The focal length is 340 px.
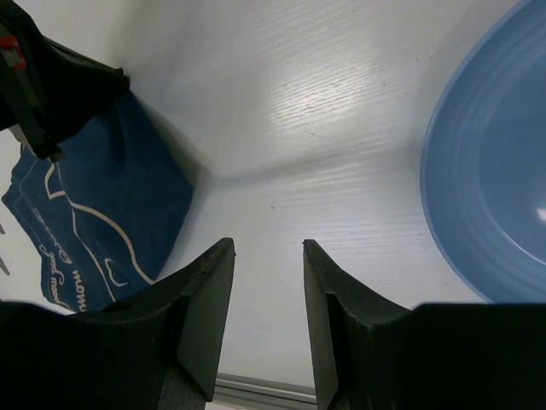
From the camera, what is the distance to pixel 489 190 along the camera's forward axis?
0.20 meters

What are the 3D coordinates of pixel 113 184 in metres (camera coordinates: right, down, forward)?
(-0.161, -0.018, 0.321)

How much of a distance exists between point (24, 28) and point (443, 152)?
248 millimetres

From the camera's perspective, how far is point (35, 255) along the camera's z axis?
1.666 feet

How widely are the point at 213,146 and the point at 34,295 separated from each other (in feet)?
1.66

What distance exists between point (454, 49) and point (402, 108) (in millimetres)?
41

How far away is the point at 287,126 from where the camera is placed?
244 mm

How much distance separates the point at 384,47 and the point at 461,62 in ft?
0.15

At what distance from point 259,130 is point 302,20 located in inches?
3.17

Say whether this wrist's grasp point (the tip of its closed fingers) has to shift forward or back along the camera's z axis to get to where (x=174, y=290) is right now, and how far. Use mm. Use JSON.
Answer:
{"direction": "back", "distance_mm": 63}

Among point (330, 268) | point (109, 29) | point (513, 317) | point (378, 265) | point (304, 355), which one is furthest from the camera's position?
point (304, 355)

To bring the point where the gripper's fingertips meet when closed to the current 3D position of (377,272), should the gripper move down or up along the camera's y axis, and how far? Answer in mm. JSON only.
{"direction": "down", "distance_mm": 35}

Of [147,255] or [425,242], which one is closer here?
[425,242]

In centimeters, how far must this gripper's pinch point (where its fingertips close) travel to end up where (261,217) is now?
13.6

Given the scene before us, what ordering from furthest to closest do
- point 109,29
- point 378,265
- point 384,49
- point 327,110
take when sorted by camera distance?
point 109,29, point 378,265, point 327,110, point 384,49

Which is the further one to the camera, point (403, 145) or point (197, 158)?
point (197, 158)

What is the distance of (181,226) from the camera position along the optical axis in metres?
0.32

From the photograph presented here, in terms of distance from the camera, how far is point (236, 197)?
0.946 ft

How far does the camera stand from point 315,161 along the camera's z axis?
244 mm

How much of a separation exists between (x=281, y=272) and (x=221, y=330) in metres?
0.18

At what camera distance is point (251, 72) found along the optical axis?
0.792 ft

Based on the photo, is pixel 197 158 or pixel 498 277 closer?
pixel 498 277

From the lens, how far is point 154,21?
0.26m

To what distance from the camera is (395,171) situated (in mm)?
221

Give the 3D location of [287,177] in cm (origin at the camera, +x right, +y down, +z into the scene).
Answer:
(0.5, -2.0, 25.9)

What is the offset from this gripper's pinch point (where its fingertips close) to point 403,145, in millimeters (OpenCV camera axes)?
(84, -55, 64)

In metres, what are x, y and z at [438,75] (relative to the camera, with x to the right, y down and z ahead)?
(0.091, -0.073, 0.191)
